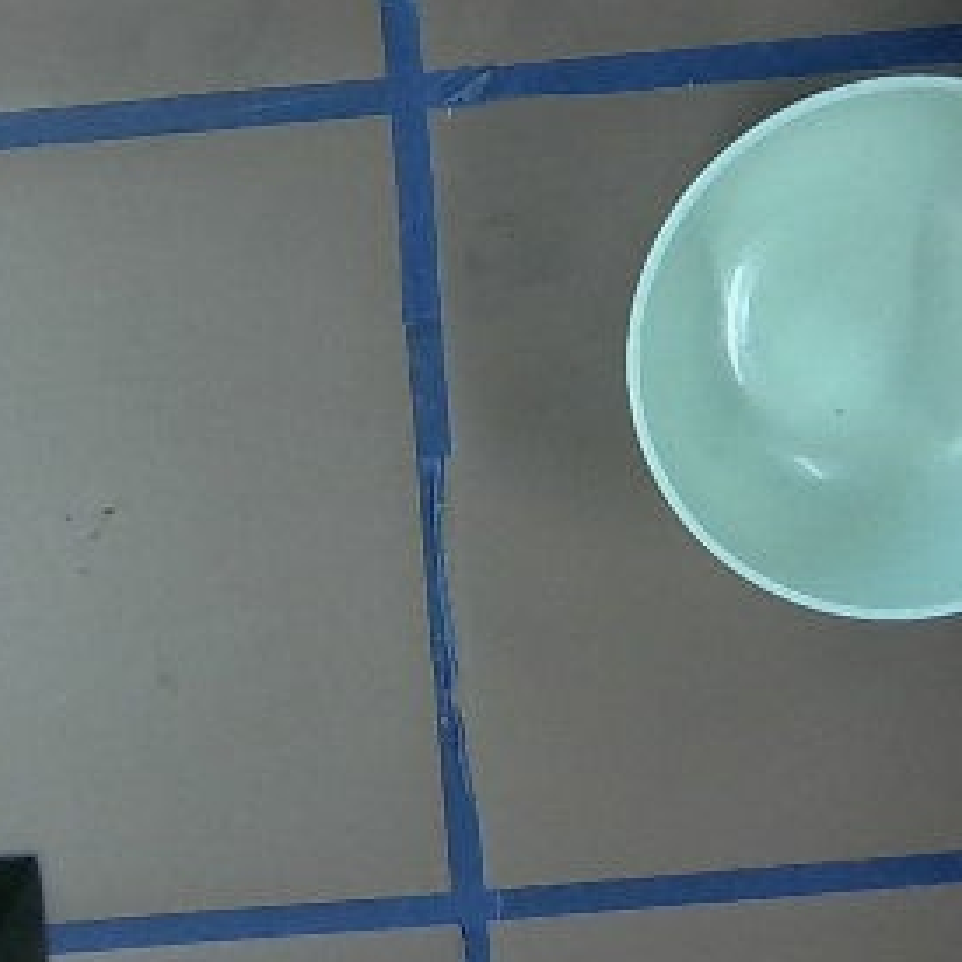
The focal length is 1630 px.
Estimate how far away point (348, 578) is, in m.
0.466
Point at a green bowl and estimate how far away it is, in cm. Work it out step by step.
Position in the image: (904, 330)
Edge pixels: (904, 78), (904, 617)
Span in the image = 617 − 78 = 539 px
True span ≈ 13.5 cm
Distance = focal length × true span / span in the image = 1630 × 13.5 / 539 = 40.8 cm
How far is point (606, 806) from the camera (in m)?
0.479
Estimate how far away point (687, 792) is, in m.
0.478
